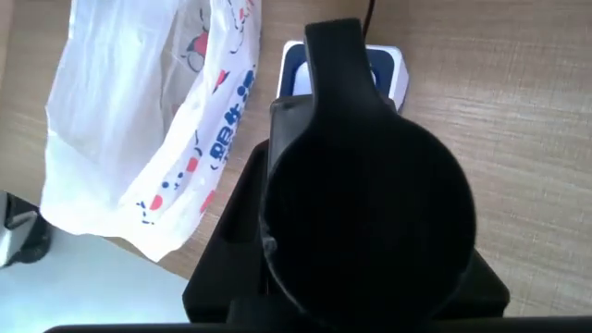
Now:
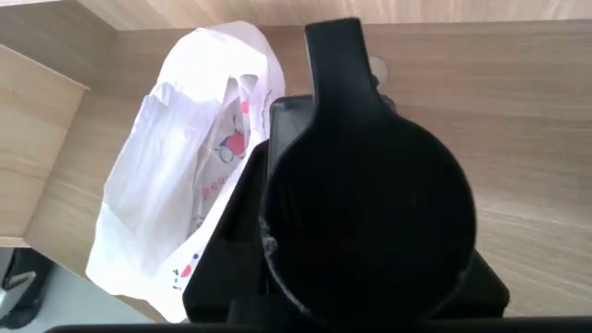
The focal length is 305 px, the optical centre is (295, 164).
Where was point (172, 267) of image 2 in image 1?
[136, 199]
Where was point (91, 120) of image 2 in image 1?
[30, 34]
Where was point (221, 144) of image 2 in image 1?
[188, 49]
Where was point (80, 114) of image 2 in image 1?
[15, 26]
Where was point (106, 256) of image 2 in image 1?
[64, 192]
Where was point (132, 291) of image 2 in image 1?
[95, 229]
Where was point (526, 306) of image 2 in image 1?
[575, 221]
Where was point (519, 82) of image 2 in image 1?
out of view
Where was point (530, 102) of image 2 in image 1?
out of view
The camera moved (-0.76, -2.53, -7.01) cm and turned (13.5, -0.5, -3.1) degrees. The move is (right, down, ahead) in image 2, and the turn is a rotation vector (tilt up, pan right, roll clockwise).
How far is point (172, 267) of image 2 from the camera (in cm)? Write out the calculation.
In image 1: (136, 199)
Lens distortion: small
Without the rotation = (136, 199) rotated by (-13.5, 0.5, 3.1) degrees = (127, 266)
Shift in x = 127 − 172 = -45 px
Pixels from centre = 127 − 295 = -168 px
Depth = (focal length × move right − pixels from centre × move ahead) / shift = (305 × (-0.76) − (-168) × (-7.01)) / (-45) = (-231.8 − 1177.68) / (-45) = -1409.48 / (-45) = 31.3 cm
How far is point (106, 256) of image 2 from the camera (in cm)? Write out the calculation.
In image 1: (64, 192)
Lens distortion: small
Without the rotation = (64, 192) rotated by (-13.5, 0.5, 3.1) degrees = (54, 254)
Shift in x = 54 − 106 = -52 px
Pixels from centre = 54 − 295 = -241 px
Depth = (focal length × move right − pixels from centre × move ahead) / shift = (305 × (-0.76) − (-241) × (-7.01)) / (-52) = (-231.8 − 1689.41) / (-52) = -1921.21 / (-52) = 36.9 cm
